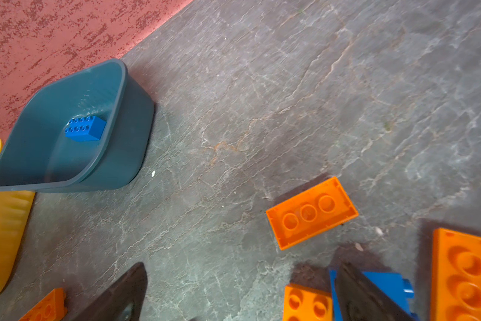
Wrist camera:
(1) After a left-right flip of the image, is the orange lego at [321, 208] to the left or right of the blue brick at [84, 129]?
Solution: Left
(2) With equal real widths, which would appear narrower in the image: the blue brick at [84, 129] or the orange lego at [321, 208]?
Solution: The blue brick
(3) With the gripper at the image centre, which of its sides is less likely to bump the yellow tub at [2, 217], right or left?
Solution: Right
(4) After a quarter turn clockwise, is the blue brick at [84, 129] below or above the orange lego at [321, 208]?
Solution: Above
